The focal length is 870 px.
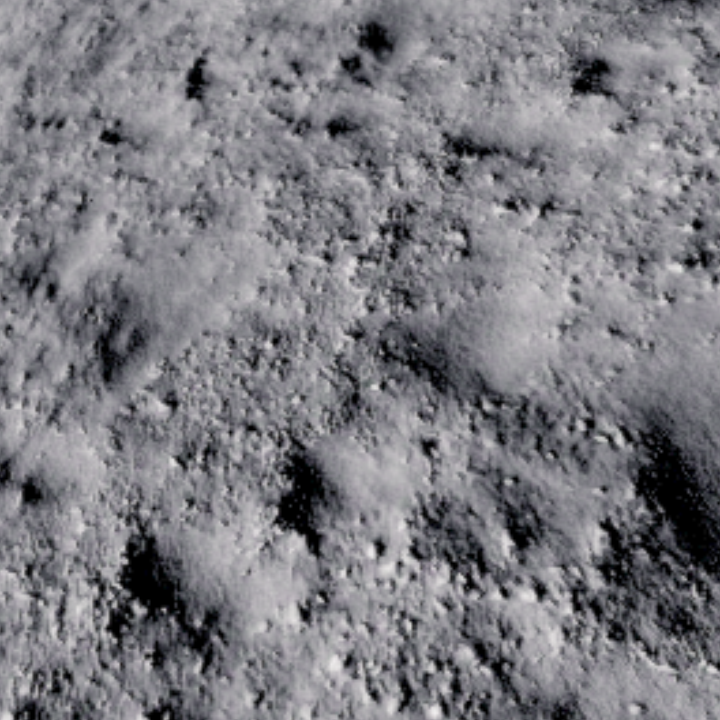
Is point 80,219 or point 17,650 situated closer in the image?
point 17,650

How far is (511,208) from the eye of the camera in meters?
6.35

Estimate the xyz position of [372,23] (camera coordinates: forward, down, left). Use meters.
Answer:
(9.04, -3.26, -0.03)

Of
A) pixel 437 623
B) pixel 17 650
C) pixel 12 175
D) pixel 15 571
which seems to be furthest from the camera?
pixel 12 175

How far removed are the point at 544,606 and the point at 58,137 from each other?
25.7 ft

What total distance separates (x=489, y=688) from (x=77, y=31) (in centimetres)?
1081

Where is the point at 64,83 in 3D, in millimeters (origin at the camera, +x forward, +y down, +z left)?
(10723, -3424, 3730)

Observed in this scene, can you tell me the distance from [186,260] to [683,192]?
3576 mm

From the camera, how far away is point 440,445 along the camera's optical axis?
5.03m

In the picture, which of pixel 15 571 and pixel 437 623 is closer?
pixel 437 623

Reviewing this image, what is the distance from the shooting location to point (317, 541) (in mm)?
4777

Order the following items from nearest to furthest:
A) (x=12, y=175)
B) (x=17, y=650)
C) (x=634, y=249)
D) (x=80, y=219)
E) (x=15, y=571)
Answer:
1. (x=17, y=650)
2. (x=15, y=571)
3. (x=634, y=249)
4. (x=80, y=219)
5. (x=12, y=175)

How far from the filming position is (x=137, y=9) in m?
11.6

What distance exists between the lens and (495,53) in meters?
7.89

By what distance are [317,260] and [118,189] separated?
2.82m

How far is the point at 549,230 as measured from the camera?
6074 millimetres

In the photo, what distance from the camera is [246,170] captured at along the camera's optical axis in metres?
7.82

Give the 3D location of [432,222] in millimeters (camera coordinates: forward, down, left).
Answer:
(6504, -949, -454)

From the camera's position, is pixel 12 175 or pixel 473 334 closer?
pixel 473 334

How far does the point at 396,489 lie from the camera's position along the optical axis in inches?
193

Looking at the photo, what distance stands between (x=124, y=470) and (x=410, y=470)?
1939 millimetres

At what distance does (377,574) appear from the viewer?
14.9ft

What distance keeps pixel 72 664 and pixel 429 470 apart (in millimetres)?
2282
